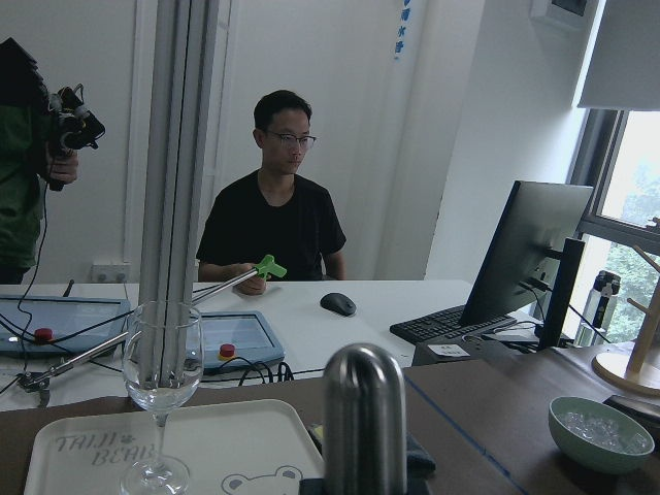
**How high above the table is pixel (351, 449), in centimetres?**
31.5

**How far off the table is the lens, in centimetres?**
38.9

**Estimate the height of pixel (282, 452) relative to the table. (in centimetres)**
0.0

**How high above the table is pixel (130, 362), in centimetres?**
14.9

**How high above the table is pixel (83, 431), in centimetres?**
0.0

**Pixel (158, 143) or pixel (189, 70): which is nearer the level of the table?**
pixel (158, 143)

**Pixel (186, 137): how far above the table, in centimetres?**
35.5

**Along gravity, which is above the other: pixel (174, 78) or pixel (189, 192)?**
pixel (174, 78)

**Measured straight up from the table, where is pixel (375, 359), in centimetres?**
33.4

